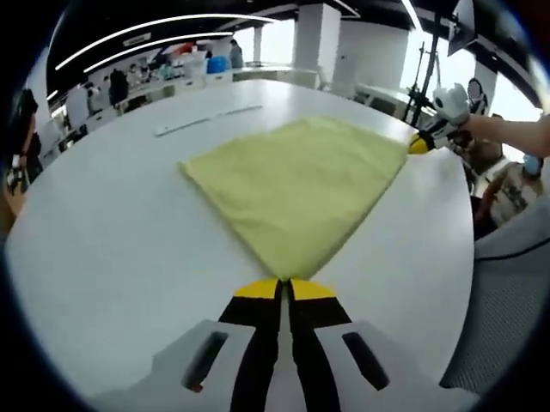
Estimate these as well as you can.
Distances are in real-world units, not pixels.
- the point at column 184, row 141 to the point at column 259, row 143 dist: 14.7 cm
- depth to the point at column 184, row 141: 28.7 cm
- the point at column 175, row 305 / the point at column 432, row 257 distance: 24.3 cm
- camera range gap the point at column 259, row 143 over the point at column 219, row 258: 13.4 cm
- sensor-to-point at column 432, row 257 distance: 13.9 cm
